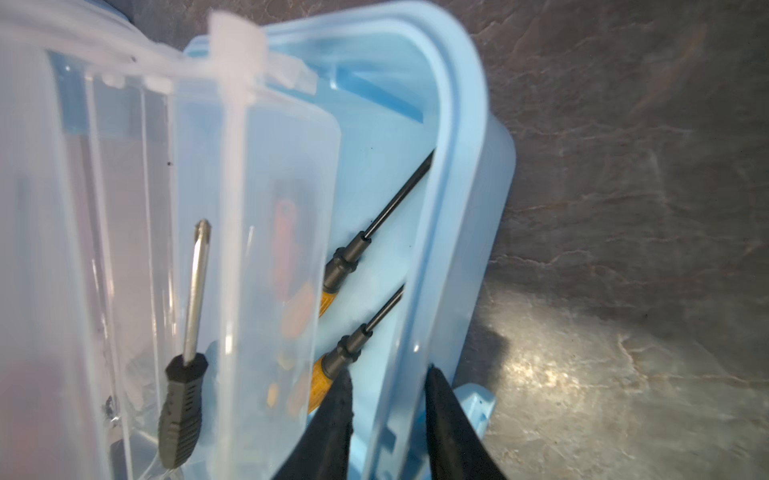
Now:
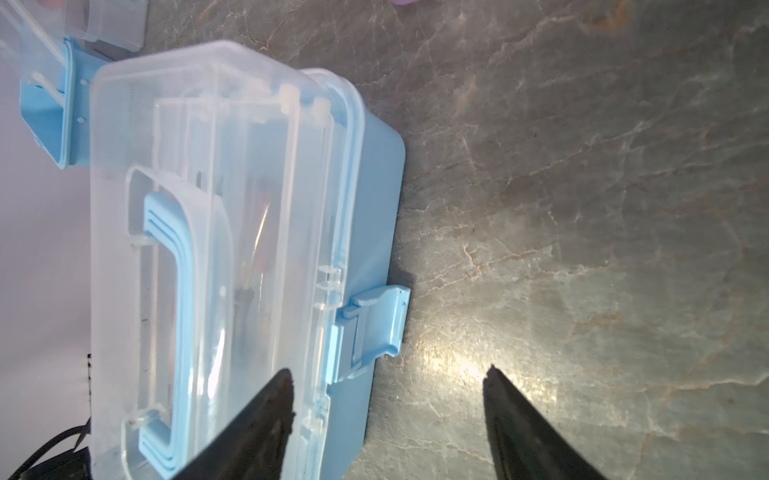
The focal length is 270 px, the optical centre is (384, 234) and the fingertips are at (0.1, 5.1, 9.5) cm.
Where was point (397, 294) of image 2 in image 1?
[476, 404]
